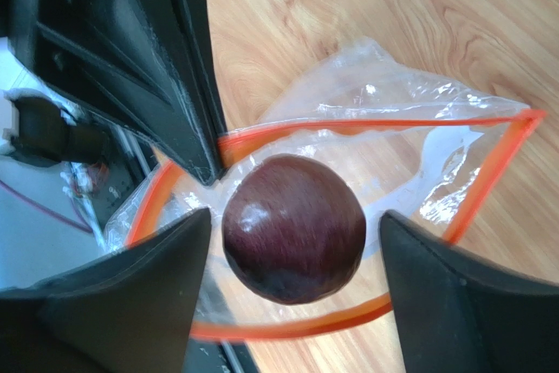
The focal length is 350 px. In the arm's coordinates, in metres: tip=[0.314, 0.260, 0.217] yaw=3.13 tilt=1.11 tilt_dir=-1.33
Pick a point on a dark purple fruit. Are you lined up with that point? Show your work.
Dark purple fruit: pixel (292, 227)
Spot straight below the gripper: (292, 216)
Offset right in the picture ≈ 0.013 m
Offset up in the picture ≈ -0.005 m
Picture right, in the arm's axes = (cos(yaw), sin(yaw)) = (cos(3.13), sin(3.13)) = (-1.000, 0.012)
Picture up, in the arm's axes = (-sin(yaw), cos(yaw)) = (-0.012, -1.000)
Move = offset right × picture right + offset up × picture up = 0.013 × (-1.000, 0.012) + (-0.005) × (-0.012, -1.000) = (-0.013, 0.005) m
Goal = tip + move = (0.314, 0.260) + (-0.013, 0.005) = (0.301, 0.265) m
Distance to move = √((-0.013)² + 0.005²) = 0.014 m
Lined up (within 0.02 m)? 0.014 < 0.02, so yes
